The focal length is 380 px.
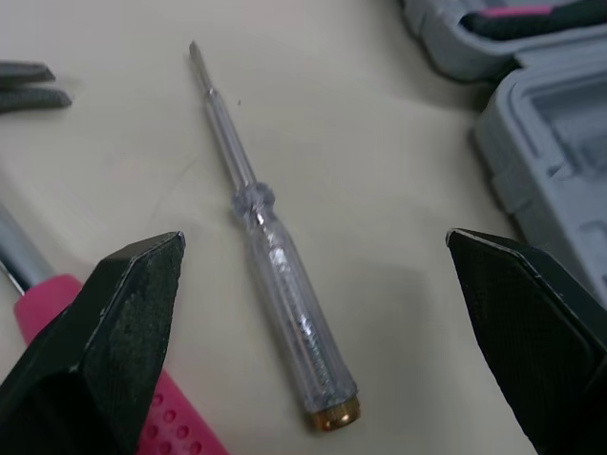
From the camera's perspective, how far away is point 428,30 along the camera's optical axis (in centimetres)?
13.8

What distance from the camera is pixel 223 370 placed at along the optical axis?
4.07 inches

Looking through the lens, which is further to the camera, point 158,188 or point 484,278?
point 158,188

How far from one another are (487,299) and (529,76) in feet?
0.28

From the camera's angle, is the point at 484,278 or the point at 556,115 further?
the point at 556,115

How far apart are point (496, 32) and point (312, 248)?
0.10m

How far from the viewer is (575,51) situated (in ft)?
0.42

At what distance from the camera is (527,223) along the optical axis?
11.5cm

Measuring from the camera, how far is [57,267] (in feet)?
0.35

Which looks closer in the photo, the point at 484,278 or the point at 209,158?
the point at 484,278

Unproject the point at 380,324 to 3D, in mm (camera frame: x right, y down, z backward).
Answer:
(22, 28, -108)

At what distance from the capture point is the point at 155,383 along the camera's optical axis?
7.4cm

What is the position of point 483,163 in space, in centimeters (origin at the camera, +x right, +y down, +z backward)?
(6.2, -2.2, -12.9)

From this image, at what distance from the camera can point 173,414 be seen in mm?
90

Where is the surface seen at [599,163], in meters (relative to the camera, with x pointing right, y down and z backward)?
(0.101, -0.022, -0.125)

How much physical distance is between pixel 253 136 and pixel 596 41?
0.421ft

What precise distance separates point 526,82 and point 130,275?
13.0 centimetres

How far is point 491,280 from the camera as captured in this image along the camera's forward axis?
7.9cm

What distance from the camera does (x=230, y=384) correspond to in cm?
10.2

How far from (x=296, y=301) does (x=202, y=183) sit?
0.05 metres

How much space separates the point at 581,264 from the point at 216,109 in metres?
0.12
